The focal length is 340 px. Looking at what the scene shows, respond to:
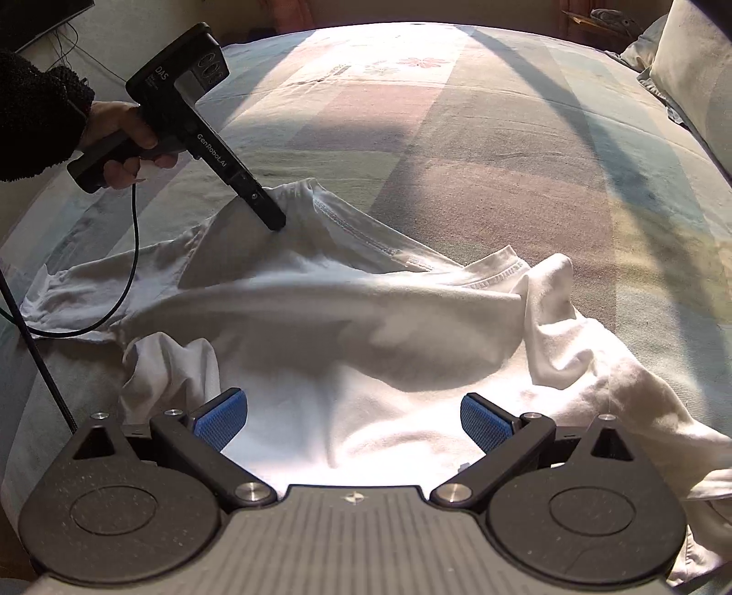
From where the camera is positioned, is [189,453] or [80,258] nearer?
[189,453]

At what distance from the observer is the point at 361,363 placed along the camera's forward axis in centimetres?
23.6

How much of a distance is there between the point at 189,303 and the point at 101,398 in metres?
0.14

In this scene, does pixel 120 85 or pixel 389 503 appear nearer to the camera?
pixel 389 503

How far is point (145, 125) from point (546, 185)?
38.9cm

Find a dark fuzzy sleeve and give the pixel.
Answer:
(41, 115)

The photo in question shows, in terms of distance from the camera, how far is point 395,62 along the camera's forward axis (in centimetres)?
57.0

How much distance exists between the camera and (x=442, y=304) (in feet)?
0.73

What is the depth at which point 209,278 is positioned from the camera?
296 millimetres

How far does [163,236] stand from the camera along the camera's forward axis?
1.203 feet

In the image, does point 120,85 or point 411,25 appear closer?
point 411,25

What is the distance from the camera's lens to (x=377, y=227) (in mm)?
287

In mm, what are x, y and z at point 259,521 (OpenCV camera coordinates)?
(-16, 35, 48)

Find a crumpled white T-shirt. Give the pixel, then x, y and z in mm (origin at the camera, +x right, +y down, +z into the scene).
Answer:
(348, 330), at (-4, 14, 243)

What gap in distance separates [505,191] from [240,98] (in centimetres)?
59.6

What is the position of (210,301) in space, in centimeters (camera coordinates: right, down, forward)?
(-12.2, -0.8, 26.9)

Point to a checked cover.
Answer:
(481, 151)

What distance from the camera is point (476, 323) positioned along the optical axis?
22.2cm

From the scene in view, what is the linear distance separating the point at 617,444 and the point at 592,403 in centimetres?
9.3

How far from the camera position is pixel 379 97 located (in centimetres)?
46.6
